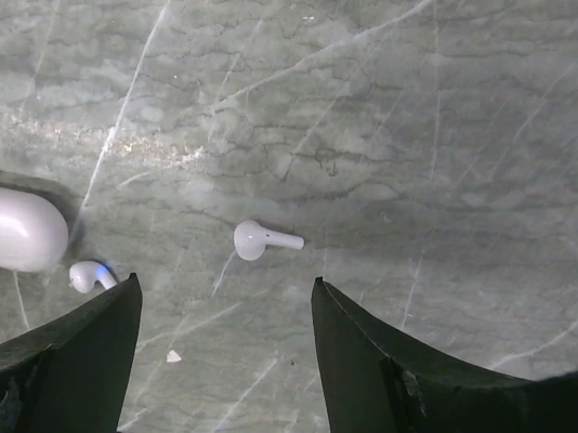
### If the robot moves its gripper to the left, does the gripper head away from the white charging case at (9, 228)?
no

### Is the straight-line distance between the gripper's fingertips and the earbud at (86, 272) at most 46 millimeters?
no

### Assess: does a 30 millimeters forward motion of the gripper leave the fingertips short of the white charging case at (9, 228)?
yes

